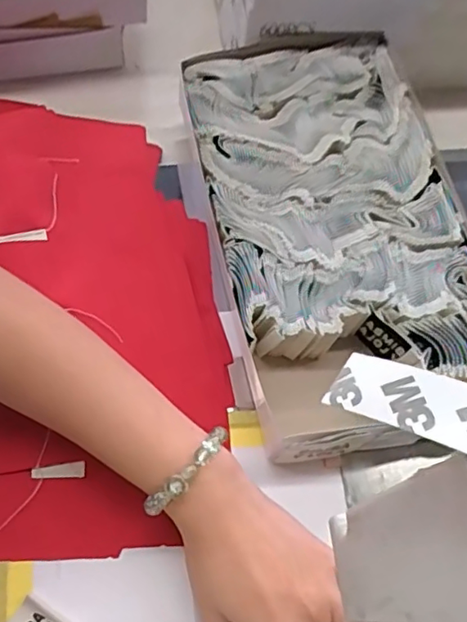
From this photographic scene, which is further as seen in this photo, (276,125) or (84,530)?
(276,125)

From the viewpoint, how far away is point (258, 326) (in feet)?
1.25

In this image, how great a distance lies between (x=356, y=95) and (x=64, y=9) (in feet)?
0.77

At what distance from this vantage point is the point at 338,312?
1.272 feet

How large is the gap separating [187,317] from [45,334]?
0.13 metres

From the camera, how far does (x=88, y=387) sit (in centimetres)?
29.5

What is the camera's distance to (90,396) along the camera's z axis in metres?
0.29

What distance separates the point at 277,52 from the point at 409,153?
130mm

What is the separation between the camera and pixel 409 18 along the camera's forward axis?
20.25 inches

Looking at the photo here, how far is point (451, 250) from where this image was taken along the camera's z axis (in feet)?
1.39

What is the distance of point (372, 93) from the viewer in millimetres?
488

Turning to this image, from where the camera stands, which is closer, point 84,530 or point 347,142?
point 84,530

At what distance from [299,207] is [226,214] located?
0.05 meters

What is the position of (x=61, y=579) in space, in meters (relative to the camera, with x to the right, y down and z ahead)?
(-0.103, 0.164, 0.304)

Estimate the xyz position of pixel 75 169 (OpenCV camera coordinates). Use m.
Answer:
(-0.125, -0.105, 0.445)

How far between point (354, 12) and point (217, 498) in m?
0.39

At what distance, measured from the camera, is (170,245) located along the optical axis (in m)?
0.44

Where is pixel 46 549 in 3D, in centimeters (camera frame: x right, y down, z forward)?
(-11.5, 14.7, 30.9)

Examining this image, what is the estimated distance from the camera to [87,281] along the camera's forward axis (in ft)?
1.26

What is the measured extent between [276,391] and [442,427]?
0.844 feet
